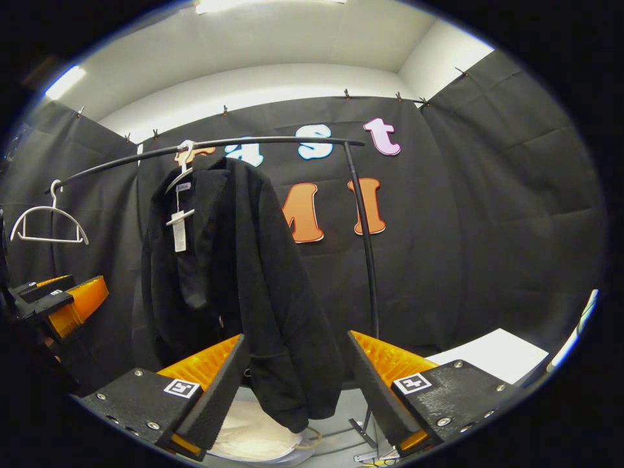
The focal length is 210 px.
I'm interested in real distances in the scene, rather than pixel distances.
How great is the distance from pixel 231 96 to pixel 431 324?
7.224ft

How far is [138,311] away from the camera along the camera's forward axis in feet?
2.52

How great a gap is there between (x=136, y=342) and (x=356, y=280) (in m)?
1.31

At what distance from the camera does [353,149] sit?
1.05 meters

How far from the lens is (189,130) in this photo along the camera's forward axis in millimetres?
1066

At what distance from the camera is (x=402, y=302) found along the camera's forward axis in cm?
97.4

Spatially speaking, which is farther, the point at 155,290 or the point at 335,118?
the point at 335,118

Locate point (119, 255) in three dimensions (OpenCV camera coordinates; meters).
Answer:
(-1.058, 0.126, 0.779)

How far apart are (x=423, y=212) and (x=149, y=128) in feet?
6.81

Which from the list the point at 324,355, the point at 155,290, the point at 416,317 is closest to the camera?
the point at 324,355

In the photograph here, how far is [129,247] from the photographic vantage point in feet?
2.79

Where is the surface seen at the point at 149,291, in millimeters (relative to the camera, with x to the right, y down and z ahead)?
(-366, 148, 348)

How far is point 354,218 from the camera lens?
3.339 feet

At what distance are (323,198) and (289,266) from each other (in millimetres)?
798

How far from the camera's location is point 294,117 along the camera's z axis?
3.501ft

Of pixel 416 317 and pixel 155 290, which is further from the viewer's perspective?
pixel 416 317

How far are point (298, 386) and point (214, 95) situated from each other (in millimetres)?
1915

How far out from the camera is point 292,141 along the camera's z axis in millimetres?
468

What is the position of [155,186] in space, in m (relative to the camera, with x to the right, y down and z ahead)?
(-0.963, -0.345, 0.991)

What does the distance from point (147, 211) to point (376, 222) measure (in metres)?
1.32

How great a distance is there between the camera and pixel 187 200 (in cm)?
40.2

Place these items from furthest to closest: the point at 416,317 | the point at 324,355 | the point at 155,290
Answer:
the point at 416,317 > the point at 155,290 > the point at 324,355

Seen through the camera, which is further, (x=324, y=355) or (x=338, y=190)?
(x=338, y=190)
